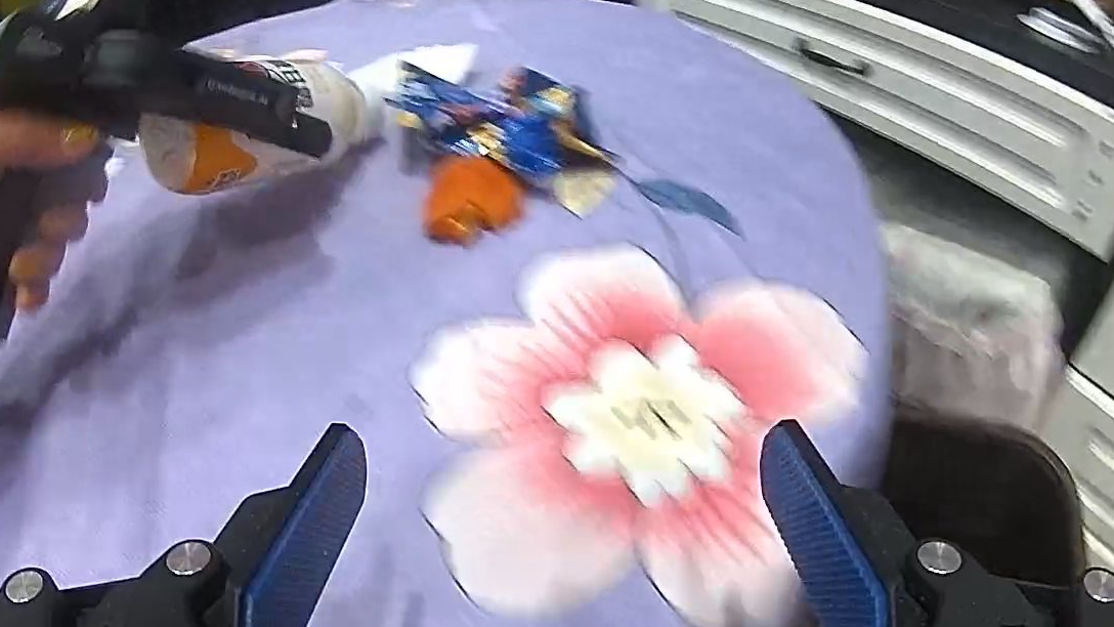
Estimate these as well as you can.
If a laser pointer's dot moved from the bottle seen at (x=224, y=147) to the wrapper seen at (x=506, y=126) on a screen displaying this picture, would it travel left or right? Format: JSON
=> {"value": "right"}
If the bottle seen at (x=224, y=147) were in the middle of the frame, which direction, left or right, would the camera turn to put the peel seen at (x=470, y=203) there instead? Format: JSON
=> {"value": "right"}
